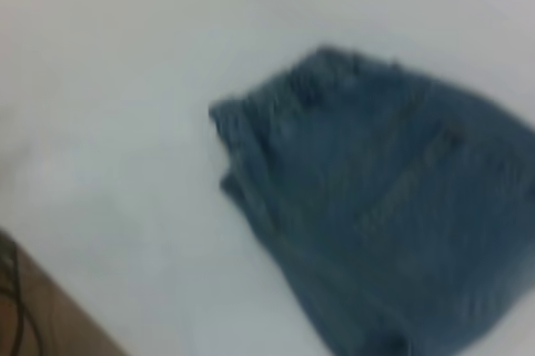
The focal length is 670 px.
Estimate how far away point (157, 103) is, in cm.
61.6
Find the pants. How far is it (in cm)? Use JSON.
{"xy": [412, 203], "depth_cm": 53.3}
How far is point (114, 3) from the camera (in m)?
0.645
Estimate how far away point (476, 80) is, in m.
0.584
